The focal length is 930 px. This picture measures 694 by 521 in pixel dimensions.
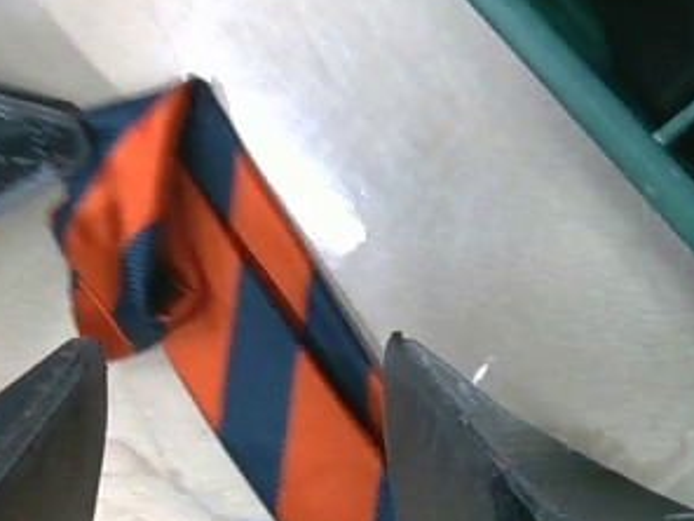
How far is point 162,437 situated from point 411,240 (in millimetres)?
85

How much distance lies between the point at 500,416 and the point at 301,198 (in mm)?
118

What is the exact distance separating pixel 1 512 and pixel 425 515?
0.05 metres

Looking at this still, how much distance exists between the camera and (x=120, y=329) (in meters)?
0.23

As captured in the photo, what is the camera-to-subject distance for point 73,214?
0.738ft

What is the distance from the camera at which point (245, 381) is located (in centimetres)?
22.9

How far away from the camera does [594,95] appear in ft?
0.39

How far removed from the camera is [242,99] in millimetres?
226

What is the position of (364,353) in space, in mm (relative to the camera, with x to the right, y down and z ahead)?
(4, 22, 220)

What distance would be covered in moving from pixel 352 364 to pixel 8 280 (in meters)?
0.10

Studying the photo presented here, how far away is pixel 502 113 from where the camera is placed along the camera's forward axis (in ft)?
0.68

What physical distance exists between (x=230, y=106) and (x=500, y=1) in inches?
4.57

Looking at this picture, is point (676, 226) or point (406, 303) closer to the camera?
point (676, 226)

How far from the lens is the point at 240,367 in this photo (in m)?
0.23

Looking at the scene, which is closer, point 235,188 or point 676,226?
point 676,226

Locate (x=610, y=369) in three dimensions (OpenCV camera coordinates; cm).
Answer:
(5.6, 2.3, 20.5)

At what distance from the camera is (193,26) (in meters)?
0.23

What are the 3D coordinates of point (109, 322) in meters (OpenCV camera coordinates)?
(-0.060, 0.016, 0.229)

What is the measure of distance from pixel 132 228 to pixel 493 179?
3.35 inches

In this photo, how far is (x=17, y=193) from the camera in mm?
215

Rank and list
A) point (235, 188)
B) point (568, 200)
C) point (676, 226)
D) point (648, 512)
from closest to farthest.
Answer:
point (648, 512)
point (676, 226)
point (568, 200)
point (235, 188)

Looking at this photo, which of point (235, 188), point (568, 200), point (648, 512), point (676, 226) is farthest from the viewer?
point (235, 188)

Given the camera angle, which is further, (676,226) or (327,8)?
(327,8)
